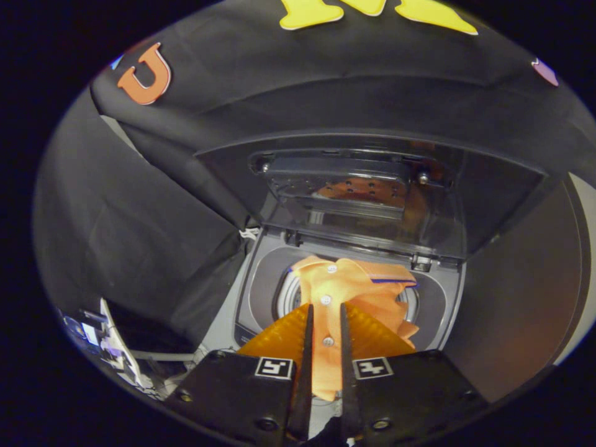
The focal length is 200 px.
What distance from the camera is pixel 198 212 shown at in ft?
3.133

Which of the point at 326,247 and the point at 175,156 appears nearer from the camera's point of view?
the point at 326,247

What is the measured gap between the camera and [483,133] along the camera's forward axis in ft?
0.920

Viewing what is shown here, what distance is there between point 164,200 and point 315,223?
0.862 metres

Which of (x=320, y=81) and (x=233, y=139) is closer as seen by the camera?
(x=320, y=81)

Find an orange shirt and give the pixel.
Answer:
[343,287]

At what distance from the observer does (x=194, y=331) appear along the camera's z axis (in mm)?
1247

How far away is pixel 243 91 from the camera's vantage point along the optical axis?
387mm

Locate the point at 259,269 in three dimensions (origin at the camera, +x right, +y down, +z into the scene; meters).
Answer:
(-0.070, 0.090, 0.337)

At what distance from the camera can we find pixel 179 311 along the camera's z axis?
1.125m

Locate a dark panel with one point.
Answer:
[518, 298]

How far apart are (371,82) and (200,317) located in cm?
183.6

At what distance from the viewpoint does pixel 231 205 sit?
1.044m

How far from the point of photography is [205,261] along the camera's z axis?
1149 millimetres

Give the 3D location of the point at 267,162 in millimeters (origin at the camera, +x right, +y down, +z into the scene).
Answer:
(-31, -65, 181)

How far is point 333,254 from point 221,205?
2.869 feet

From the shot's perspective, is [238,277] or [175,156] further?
[238,277]

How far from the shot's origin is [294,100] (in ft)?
1.313

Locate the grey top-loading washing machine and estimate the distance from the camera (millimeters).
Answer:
[256,292], 327 millimeters

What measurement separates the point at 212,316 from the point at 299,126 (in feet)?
5.563
